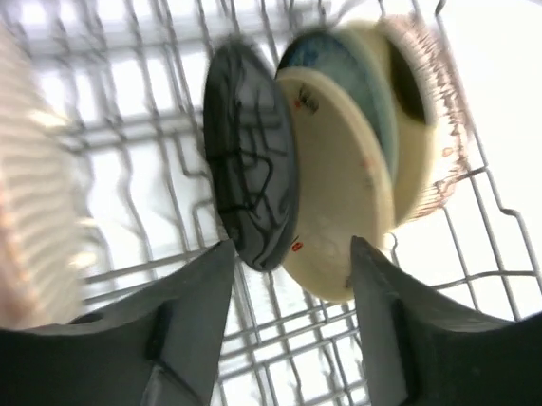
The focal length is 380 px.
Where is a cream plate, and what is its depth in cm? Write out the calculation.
Location: (346, 192)
Edge pixels: (333, 82), (340, 300)
Span in pixels = √((340 - 333)² + (300 - 82)²) = 218 px
True span ≈ 13.4 cm
Depth = focal length × true span / span in pixels = 380 × 13.4 / 218 = 23.4 cm
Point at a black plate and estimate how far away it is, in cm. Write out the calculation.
Location: (264, 239)
Edge pixels: (234, 40), (267, 271)
Span in pixels = √((267 - 234)² + (271 - 40)²) = 233 px
True span ≈ 14.2 cm
Depth = focal length × true span / span in pixels = 380 × 14.2 / 233 = 23.2 cm
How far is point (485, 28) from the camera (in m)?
0.413
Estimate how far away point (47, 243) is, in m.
0.157
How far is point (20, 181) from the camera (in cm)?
14.2
